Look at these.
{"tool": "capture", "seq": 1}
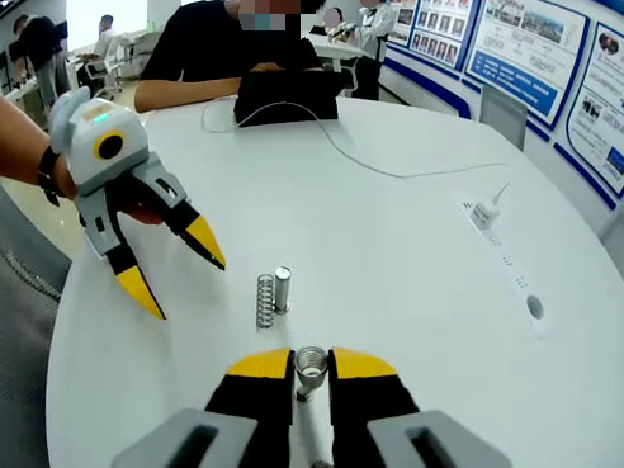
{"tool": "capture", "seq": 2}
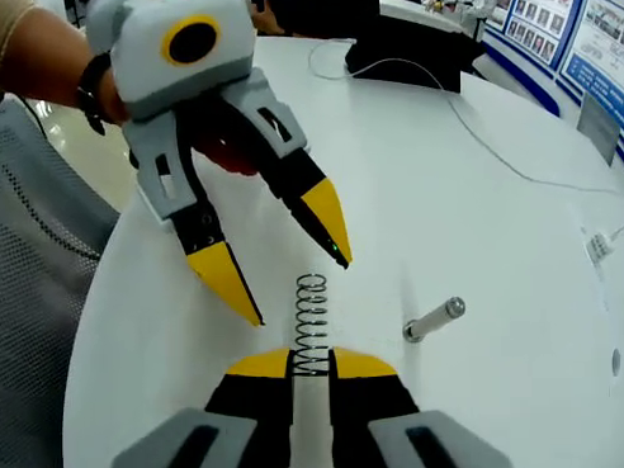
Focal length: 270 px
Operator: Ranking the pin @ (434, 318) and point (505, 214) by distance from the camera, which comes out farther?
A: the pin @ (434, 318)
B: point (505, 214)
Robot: B
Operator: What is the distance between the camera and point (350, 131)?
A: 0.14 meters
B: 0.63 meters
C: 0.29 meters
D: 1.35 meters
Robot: C
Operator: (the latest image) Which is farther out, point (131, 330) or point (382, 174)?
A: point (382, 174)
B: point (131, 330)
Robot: A
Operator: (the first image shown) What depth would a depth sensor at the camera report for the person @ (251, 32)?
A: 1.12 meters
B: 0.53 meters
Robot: B
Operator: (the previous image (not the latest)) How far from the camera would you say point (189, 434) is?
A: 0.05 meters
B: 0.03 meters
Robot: A
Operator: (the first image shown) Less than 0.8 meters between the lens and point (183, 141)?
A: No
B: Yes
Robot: B
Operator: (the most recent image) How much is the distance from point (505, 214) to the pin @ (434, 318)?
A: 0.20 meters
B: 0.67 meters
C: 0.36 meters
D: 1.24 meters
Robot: A
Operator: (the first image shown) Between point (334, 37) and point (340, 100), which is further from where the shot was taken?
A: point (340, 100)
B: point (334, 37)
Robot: B
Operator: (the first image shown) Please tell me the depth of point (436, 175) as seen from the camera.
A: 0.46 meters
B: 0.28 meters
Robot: A
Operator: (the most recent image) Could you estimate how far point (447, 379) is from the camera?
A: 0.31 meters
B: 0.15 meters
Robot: B
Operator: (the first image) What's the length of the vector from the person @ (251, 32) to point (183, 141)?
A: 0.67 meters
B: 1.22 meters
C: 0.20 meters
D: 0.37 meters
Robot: D
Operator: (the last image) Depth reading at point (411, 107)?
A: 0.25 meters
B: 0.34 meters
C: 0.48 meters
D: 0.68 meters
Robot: B
